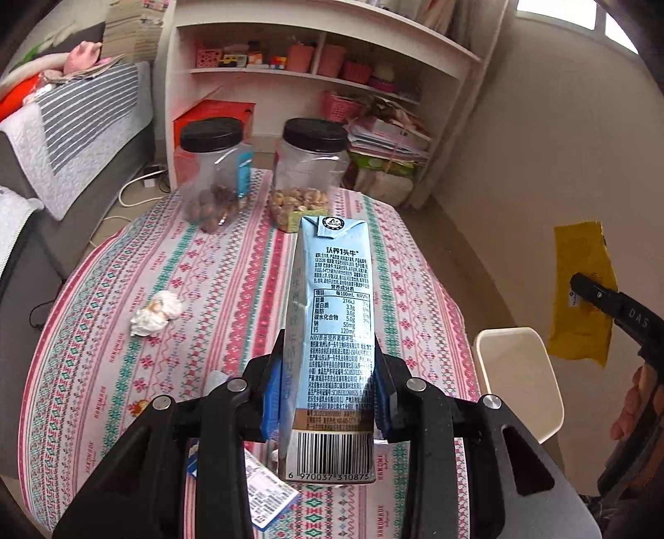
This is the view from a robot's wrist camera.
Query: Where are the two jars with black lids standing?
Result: They are standing on the table with the patterned cloth.
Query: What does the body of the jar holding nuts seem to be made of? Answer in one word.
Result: Plastic
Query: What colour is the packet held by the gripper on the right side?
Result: The packet is yellow.
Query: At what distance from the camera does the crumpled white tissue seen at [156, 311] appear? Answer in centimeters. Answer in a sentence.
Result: In this image, the depth of the crumpled white tissue seen at [156, 311] is roughly 22.7 cm.
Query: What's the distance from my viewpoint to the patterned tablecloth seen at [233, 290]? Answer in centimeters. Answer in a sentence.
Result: Measured from the camera, the patterned tablecloth seen at [233, 290] is 31.1 cm away.
